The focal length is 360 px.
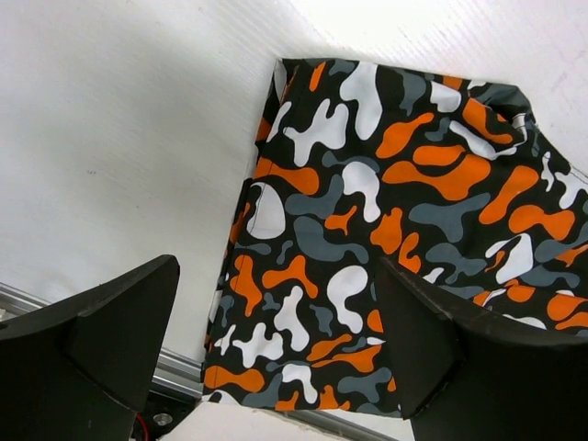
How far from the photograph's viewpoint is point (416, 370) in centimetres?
10.0

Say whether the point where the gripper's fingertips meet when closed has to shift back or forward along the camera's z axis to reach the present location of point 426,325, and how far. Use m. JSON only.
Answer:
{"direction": "back", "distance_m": 0.056}

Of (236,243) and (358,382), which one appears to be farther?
(358,382)

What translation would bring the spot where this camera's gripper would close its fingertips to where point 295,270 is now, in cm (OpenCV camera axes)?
(1.2, 2.2, 15.4)

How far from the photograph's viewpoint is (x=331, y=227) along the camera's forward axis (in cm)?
28.6

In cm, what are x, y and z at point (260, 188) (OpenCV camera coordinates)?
(-1.9, -2.5, 26.1)

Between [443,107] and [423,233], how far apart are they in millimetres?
99

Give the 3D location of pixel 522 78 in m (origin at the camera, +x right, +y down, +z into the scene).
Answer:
(0.158, -0.098, 0.240)

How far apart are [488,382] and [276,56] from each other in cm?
20.8

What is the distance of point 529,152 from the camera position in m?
0.25

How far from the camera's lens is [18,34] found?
0.661 ft

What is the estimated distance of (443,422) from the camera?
0.08 metres

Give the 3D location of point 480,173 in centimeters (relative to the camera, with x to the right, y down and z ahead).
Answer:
(14.1, -3.7, 26.1)

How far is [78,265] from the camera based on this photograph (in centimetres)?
28.9

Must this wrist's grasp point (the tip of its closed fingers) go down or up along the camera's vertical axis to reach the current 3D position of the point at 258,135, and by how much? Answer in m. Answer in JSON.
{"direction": "up", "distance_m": 0.077}

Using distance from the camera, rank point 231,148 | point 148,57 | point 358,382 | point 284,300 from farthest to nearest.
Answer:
point 358,382 → point 284,300 → point 231,148 → point 148,57

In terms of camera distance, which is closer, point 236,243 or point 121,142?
point 121,142

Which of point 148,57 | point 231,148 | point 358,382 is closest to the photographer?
point 148,57

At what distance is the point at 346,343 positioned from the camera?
0.34 m

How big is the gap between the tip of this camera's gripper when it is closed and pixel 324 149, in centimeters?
12.5

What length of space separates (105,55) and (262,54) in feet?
0.30

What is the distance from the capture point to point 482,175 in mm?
263

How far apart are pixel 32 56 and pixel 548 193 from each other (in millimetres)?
358

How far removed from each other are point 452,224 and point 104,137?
26.2 centimetres

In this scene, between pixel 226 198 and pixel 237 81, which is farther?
pixel 226 198

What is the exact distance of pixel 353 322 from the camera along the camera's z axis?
32.8cm

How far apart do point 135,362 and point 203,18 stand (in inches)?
7.35
